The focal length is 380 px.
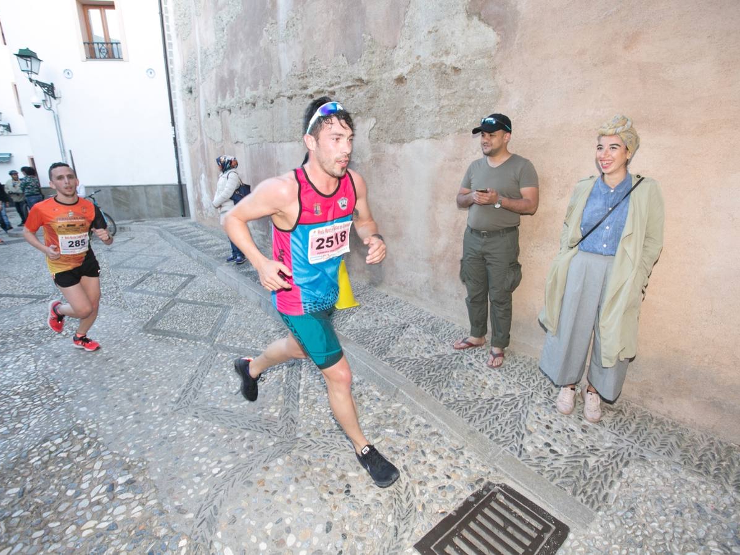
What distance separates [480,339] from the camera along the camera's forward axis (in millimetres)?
3693

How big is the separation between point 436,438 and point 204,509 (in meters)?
1.49

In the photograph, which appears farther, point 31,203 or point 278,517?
point 31,203

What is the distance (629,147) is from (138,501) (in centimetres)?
360

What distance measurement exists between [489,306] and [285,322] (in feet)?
7.29

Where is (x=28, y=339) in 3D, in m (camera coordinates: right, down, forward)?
(-3.74, 0.68, 4.11)

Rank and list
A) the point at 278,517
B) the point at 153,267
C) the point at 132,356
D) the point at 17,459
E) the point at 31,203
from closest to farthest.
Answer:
the point at 278,517, the point at 17,459, the point at 132,356, the point at 153,267, the point at 31,203

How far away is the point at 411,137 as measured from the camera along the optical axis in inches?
169

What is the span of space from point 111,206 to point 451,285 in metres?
13.1

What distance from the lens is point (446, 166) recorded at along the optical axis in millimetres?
3966

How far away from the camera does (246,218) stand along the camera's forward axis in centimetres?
208

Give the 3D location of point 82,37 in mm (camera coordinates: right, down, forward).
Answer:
(-8945, -7463, 11727)

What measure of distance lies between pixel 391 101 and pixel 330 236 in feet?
9.46

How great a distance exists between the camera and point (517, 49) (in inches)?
124

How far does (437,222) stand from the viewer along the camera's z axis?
422 cm

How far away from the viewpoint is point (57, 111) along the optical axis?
11722 mm

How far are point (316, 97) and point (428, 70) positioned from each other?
2248 mm

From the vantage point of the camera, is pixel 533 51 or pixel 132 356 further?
pixel 132 356

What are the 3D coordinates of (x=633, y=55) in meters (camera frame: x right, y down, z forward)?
(1.75, -1.47, 2.52)

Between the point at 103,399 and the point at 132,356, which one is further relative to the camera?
the point at 132,356

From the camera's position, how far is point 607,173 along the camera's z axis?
2.43 meters

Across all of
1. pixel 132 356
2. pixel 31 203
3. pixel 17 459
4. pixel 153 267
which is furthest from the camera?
pixel 31 203

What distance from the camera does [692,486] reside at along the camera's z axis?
220 centimetres
